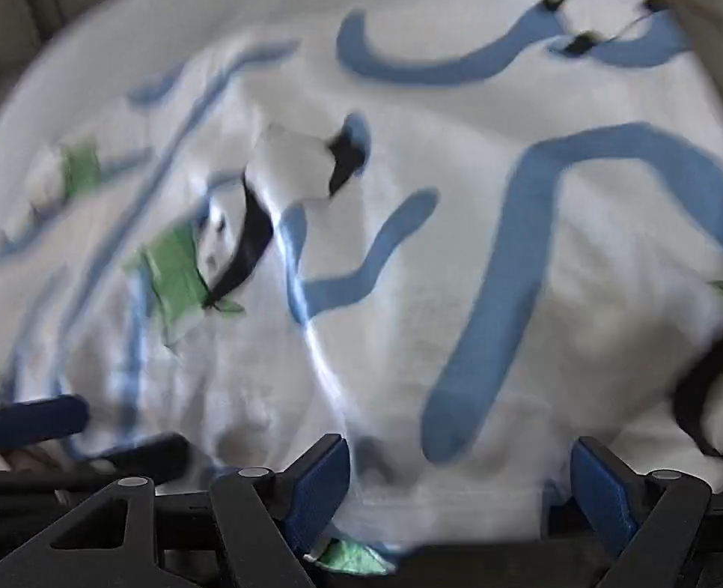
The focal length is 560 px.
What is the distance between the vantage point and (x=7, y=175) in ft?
1.856

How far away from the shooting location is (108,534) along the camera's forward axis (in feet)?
0.262

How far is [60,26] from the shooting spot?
756 millimetres

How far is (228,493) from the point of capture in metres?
0.089

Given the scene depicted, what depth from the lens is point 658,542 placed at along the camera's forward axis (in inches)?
2.48

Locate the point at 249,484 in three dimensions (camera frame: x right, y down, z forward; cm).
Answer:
(-2.0, 3.2, 9.1)

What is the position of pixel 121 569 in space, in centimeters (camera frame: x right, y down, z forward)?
(-3.4, 3.6, 6.4)

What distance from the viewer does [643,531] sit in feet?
0.219

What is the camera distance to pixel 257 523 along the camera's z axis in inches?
3.09

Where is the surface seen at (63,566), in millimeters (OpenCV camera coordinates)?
(-44, 36, 63)

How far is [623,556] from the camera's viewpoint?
0.201 feet

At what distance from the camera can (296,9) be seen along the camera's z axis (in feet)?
1.455
